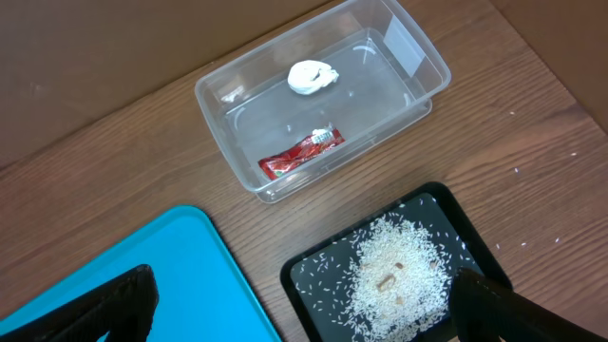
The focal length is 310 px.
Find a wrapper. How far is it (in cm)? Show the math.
Position in the image: (301, 151)
Edges: (264, 172), (338, 131)
Size in the image = √((338 − 264)² + (172 − 131)²) = 85 px
True size ≈ 13.5 cm
Depth = focal length × true size ÷ size in the image = 310 × 13.5 ÷ 85 = 49.2 cm
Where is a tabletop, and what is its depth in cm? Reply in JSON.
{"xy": [532, 142], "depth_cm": 48.8}
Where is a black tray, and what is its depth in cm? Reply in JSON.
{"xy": [313, 279], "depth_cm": 45.6}
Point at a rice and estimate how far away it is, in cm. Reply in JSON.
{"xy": [399, 271], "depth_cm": 45.0}
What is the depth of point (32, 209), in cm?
51.5
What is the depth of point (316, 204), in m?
0.486
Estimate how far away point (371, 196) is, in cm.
48.3
